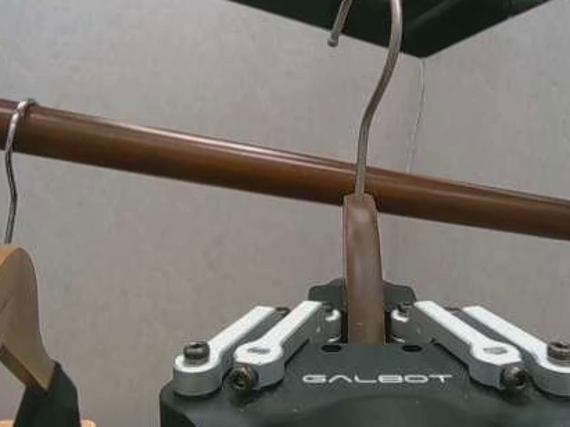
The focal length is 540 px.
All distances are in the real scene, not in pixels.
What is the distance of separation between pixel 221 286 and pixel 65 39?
52.1 cm

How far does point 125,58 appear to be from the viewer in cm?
98.5

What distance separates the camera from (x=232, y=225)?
1.060 metres

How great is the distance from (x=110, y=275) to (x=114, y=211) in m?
0.112

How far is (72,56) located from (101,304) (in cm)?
43.6

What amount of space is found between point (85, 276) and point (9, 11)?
467 mm

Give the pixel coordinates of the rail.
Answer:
(174, 158)

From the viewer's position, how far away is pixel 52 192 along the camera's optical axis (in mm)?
961

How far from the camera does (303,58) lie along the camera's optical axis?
1.089 m

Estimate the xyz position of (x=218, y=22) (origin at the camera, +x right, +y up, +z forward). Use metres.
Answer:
(-0.127, 0.368, 1.035)

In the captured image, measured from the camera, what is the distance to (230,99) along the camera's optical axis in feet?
3.430

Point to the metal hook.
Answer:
(387, 72)

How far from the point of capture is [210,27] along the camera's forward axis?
103.0 centimetres

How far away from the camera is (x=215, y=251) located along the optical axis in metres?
1.052

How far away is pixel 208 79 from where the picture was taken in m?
1.030

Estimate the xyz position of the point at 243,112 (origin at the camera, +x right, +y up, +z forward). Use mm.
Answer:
(-79, 196, 1052)
